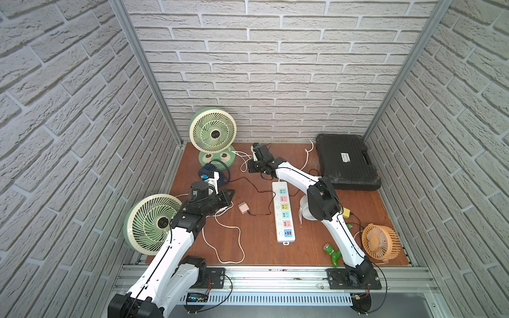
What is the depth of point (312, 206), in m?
0.639
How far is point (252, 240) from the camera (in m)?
0.849
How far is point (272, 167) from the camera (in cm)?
76.7
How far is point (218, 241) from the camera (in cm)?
85.3
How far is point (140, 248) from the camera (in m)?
0.696
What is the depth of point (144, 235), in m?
0.714
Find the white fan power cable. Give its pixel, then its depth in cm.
(242, 166), 110.7 cm
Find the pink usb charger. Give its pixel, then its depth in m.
(243, 206), 0.927 m
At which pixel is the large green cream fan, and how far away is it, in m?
(147, 222), 0.722 m
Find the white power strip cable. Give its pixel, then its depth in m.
(309, 151), 1.182 m
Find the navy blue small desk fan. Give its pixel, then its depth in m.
(208, 169), 0.936 m
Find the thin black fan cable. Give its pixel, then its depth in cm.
(238, 179), 101.4 cm
